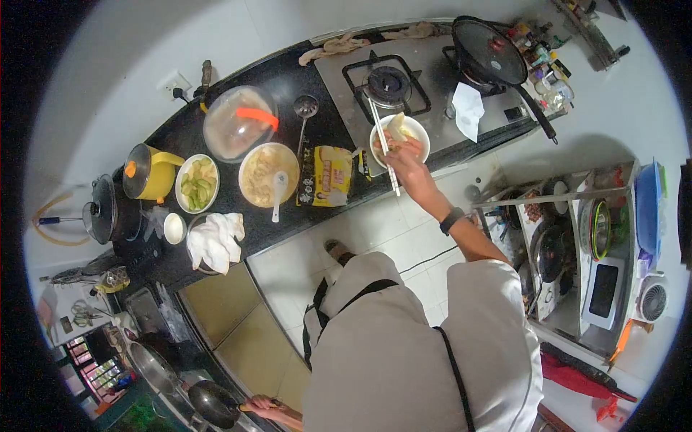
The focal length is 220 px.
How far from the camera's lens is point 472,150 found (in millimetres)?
624

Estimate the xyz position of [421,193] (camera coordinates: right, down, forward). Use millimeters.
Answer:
(128, -44, 446)

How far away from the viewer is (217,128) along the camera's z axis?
48.4 centimetres

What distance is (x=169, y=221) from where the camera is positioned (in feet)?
1.614

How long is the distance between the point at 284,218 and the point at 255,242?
108 mm

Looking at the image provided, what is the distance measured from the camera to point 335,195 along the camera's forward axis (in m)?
0.544

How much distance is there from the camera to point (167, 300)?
1.627ft

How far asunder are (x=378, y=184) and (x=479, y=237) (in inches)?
11.63

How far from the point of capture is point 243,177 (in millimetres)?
525

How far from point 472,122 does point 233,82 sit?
0.768 metres

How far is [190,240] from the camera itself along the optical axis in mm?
457

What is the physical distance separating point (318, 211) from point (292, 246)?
2.411ft

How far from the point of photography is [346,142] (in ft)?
1.848

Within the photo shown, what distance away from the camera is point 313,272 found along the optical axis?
1.256 meters

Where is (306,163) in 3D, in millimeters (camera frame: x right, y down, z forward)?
(-136, -130, 544)

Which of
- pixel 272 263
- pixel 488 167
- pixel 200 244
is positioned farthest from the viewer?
pixel 488 167

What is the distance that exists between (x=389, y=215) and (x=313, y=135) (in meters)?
0.889

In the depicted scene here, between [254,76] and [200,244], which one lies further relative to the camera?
[254,76]

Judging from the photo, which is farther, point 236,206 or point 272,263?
point 272,263

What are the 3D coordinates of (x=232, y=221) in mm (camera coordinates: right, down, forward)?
(-348, 20, 539)

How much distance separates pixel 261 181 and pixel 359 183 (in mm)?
260

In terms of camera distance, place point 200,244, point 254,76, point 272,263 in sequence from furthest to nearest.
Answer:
point 272,263 > point 254,76 > point 200,244
